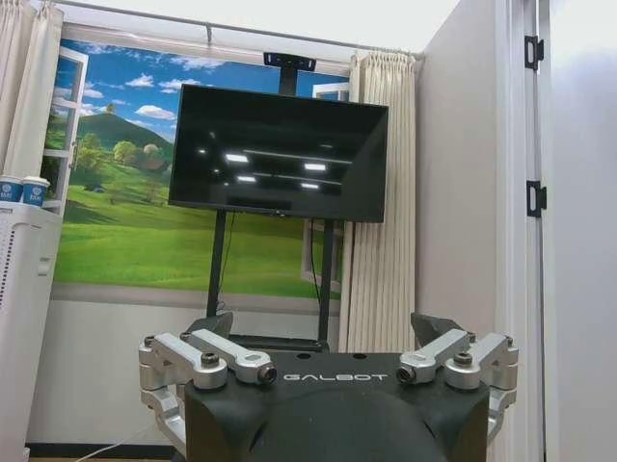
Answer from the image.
[request] Nearer to camera: the spot at pixel (541,253), or the spot at pixel (93,328)?
[reply] The spot at pixel (541,253)
[request] For the log: distance between the spot at pixel (49,49) and the spot at pixel (123,318)?
[reply] 133 centimeters
[request] From the viewpoint of this shot, is the spot at pixel (123,318) under 400 centimeters away? Yes or no?
[reply] Yes
[request] If I'm looking through this camera, how far away is the spot at pixel (49,49)?
[reply] 179 centimeters
